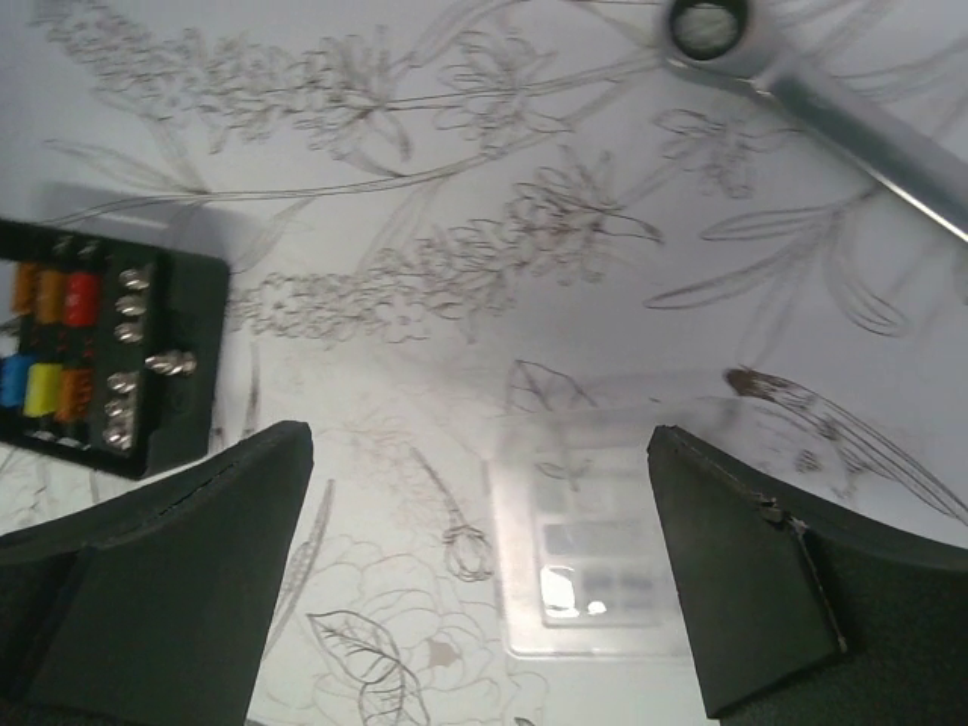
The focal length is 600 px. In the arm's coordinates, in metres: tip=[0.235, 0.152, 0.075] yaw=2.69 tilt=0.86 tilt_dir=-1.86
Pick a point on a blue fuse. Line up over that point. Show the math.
Blue fuse: pixel (15, 374)
Where the gripper would land: (510, 410)
Gap right in the picture ≈ -0.185 m
Gap up in the picture ≈ 0.014 m
Picture right, in the arm's axes = (cos(yaw), sin(yaw)) = (cos(2.69), sin(2.69)) = (-0.900, 0.436)
Picture up, in the arm's axes = (-sin(yaw), cos(yaw)) = (-0.436, -0.900)
Move = gap right · picture right + gap up · picture up = -0.185 · (-0.900, 0.436) + 0.014 · (-0.436, -0.900) = (0.160, -0.093) m
New position = tip + move = (0.235, 0.152) + (0.160, -0.093) = (0.395, 0.059) m
Length of the move = √(0.160² + (-0.093)²) = 0.185 m
Lined up before the move (within 0.02 m)? 0.185 ≥ 0.02, so no
